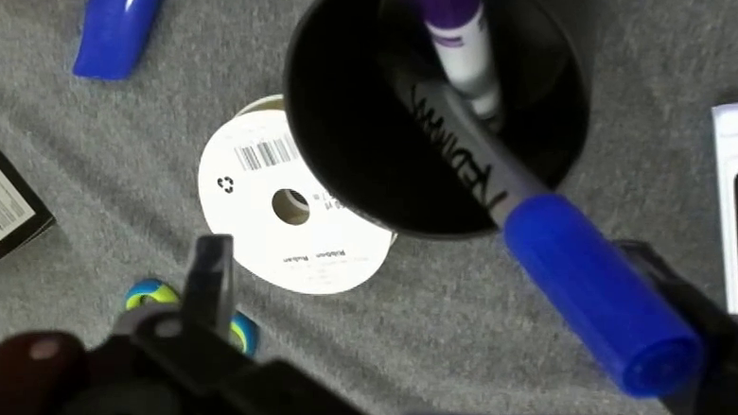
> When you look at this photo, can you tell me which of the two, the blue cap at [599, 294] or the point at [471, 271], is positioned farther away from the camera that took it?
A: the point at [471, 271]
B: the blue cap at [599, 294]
A
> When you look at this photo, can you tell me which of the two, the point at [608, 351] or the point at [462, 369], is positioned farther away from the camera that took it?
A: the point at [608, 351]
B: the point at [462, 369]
B
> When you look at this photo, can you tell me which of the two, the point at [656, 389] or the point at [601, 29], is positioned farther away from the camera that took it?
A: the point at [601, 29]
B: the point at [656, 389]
A
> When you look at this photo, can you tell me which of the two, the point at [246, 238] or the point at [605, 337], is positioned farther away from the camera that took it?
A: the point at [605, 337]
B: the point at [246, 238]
B
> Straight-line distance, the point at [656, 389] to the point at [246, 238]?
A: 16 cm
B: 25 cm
B
